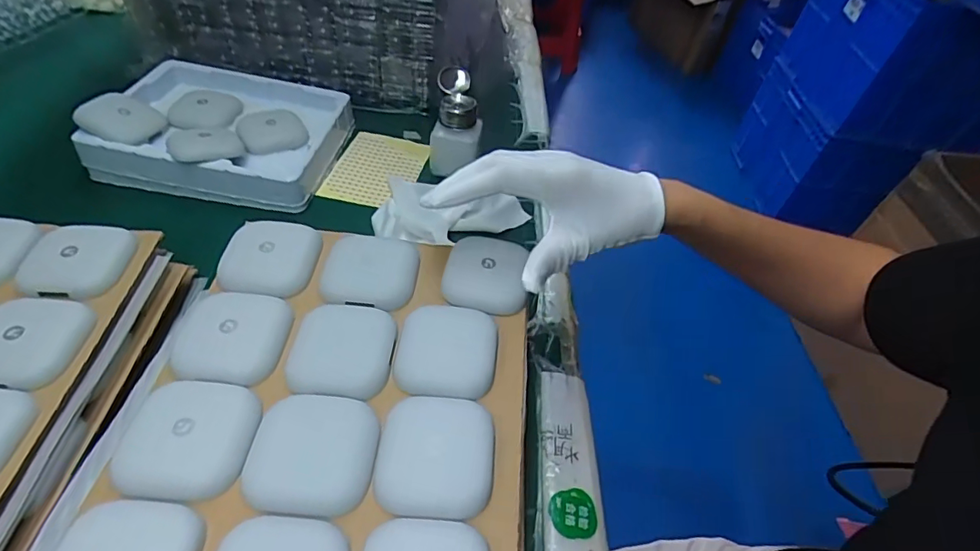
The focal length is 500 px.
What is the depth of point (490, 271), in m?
0.360
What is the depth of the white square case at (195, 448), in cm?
27.3
